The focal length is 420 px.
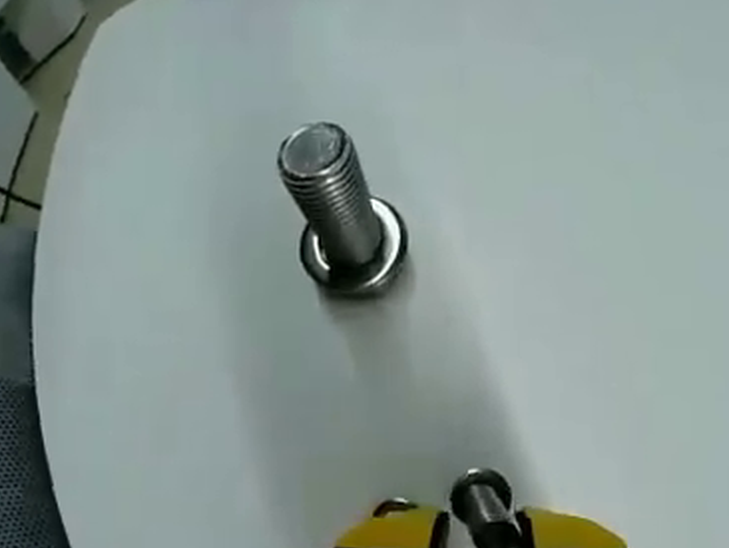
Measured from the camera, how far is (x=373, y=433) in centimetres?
13.4

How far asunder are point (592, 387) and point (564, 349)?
0.017 metres

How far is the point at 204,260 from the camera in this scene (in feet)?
0.569

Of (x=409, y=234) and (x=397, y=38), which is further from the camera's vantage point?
(x=397, y=38)

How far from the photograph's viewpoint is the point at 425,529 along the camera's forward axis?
0.086m

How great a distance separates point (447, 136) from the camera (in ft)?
0.571

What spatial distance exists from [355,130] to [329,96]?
0.096 ft

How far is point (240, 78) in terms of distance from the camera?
0.217 meters

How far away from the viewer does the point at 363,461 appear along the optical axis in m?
0.132

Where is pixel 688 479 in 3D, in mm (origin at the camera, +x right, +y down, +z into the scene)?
(113, 73, 104)

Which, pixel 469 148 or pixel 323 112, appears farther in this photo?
pixel 323 112

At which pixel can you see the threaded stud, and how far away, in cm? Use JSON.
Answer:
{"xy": [333, 204], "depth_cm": 10.8}

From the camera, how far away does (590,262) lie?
0.142 meters

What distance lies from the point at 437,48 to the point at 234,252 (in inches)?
5.63

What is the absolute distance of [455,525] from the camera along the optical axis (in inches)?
4.62

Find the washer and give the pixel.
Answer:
(485, 509)

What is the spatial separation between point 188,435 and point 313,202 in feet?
0.345

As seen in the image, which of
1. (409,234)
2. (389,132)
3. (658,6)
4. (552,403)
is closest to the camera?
(552,403)

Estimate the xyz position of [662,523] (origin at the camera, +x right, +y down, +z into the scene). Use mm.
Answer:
(101, 87, 101)
